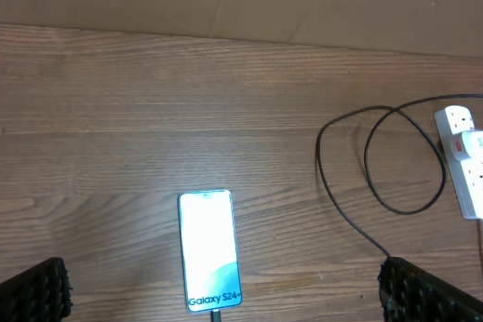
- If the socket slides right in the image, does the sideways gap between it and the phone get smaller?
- no
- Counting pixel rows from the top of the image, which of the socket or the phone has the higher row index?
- the phone
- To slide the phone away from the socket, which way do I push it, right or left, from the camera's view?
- left
